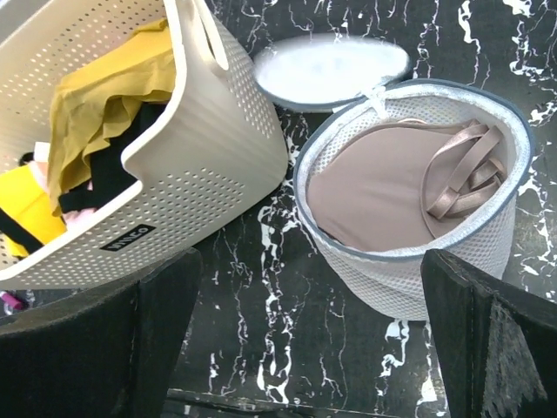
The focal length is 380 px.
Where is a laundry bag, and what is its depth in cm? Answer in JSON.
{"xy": [357, 65], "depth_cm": 35.1}
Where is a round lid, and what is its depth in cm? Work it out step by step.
Pixel: (316, 71)
Opposite edges: (255, 76), (408, 67)
Apparent span = √((408 − 255)² + (76 − 67)²) = 153 px
Real span ≈ 15.2 cm
Depth = focal length × real span ÷ apparent span = 380 × 15.2 ÷ 153 = 37.8 cm
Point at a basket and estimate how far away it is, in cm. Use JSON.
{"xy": [380, 274], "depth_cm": 26.7}
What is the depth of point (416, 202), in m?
0.29
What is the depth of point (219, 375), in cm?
42.8
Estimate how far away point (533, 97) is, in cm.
36.2
